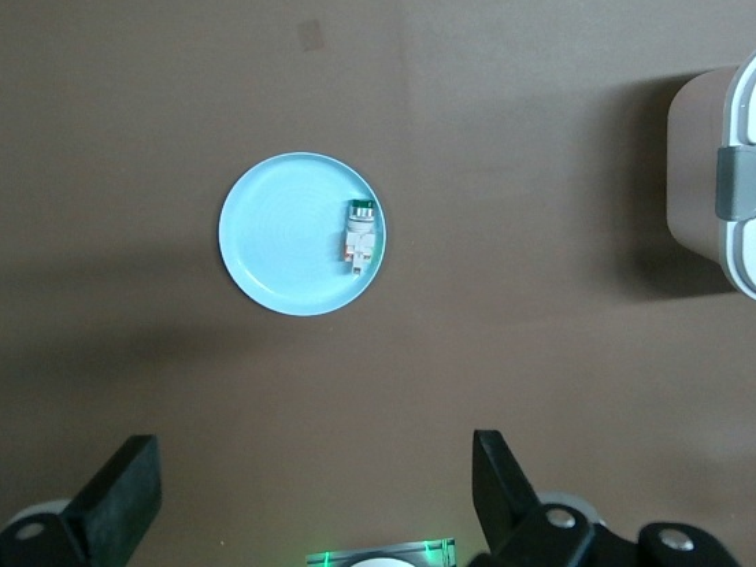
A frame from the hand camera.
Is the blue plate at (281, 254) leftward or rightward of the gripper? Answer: left
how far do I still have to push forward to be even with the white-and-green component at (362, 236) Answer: 41.0 cm
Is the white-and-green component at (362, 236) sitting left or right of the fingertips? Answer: right
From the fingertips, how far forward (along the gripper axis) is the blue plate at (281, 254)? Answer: 44.0 cm
